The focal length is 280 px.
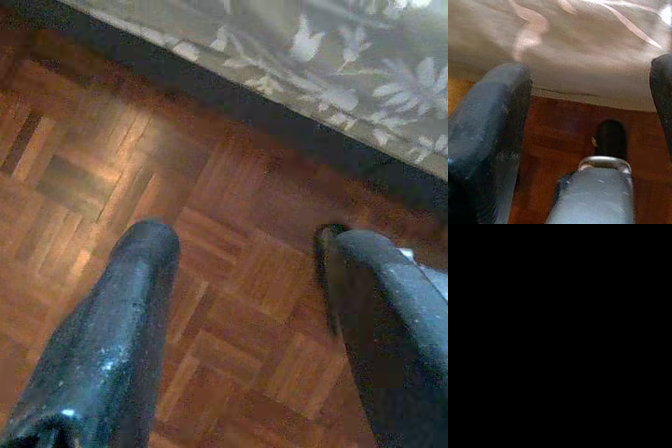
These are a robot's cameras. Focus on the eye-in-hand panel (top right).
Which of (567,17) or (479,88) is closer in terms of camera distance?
(479,88)

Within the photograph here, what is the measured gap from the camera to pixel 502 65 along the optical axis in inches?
3.55

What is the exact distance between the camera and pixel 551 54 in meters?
0.27

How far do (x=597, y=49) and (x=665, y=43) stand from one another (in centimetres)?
6.3

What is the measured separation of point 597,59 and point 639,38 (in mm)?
45

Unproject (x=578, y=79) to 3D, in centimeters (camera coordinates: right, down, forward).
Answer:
(2.0, -3.5, 30.0)

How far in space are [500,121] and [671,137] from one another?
0.05 m

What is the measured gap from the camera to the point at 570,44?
26.4 centimetres

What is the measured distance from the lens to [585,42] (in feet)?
0.85

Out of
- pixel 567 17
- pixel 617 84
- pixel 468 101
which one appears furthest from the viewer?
pixel 617 84

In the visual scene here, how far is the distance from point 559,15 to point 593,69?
0.06 meters

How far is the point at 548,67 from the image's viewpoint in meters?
0.29

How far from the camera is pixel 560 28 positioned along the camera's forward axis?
0.845ft

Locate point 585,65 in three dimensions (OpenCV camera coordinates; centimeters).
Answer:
(2.5, -4.6, 27.5)

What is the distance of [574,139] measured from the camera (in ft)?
2.30

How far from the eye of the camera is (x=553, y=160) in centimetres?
70.7

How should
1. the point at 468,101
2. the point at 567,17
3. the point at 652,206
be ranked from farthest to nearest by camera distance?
the point at 652,206 > the point at 567,17 > the point at 468,101

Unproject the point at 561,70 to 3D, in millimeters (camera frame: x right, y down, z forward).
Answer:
(1, -42, 287)

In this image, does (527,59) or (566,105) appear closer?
(527,59)

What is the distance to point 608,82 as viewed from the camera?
0.967ft

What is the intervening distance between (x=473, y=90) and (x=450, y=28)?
234 millimetres

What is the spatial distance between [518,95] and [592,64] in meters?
0.20

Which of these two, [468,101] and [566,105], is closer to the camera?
[468,101]
